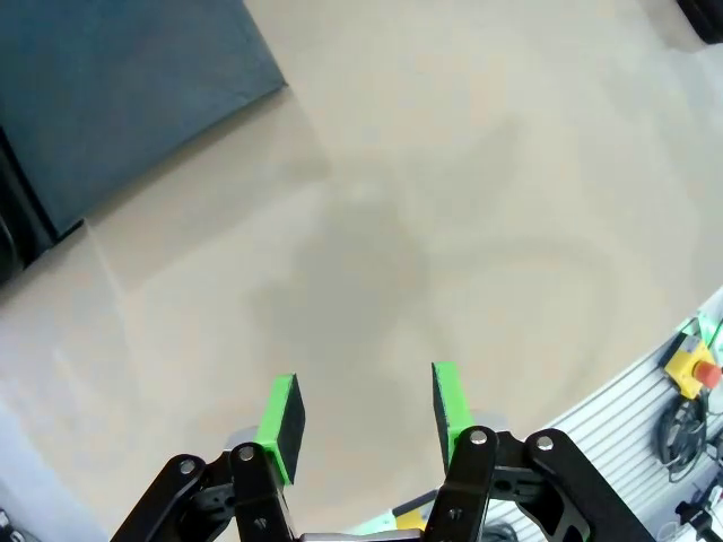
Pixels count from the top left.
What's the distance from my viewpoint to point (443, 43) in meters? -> ~0.316 m
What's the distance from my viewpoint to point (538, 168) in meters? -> ~0.340 m
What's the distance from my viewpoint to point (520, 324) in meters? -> ~0.362 m
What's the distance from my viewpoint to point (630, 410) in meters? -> ~0.550 m
